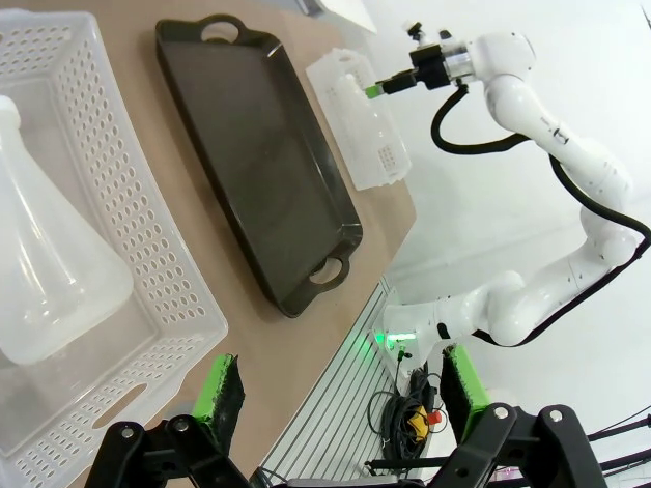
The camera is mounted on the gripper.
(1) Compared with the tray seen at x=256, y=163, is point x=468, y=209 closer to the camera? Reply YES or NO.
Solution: NO.
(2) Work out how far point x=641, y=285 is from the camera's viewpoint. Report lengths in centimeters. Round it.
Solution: ~132 centimeters.
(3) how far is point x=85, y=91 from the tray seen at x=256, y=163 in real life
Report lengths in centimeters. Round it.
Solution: ~27 centimeters.
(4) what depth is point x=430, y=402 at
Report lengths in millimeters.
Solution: ~1151 millimeters.
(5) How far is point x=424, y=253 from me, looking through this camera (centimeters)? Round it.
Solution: ~186 centimeters.
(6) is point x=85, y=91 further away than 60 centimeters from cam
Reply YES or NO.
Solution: NO.
